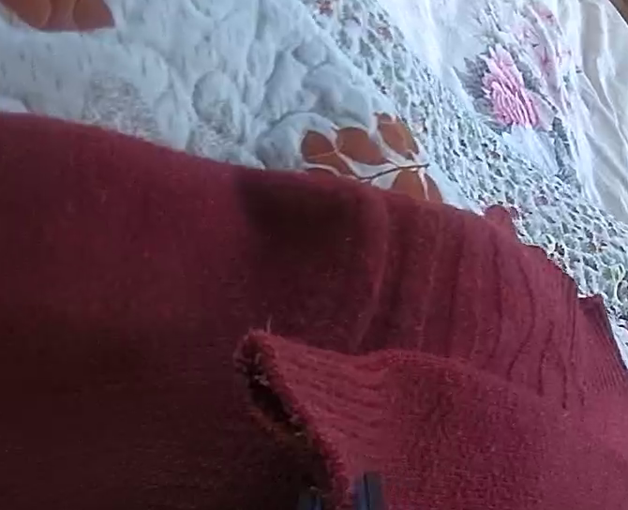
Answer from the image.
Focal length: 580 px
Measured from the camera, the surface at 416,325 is 17.9 centimetres away.
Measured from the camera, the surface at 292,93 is 21.4 centimetres away.
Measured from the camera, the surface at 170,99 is 16.9 centimetres away.
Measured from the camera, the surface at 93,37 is 14.9 centimetres away.
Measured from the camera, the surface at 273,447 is 13.8 centimetres away.
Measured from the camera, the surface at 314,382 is 13.9 centimetres away.
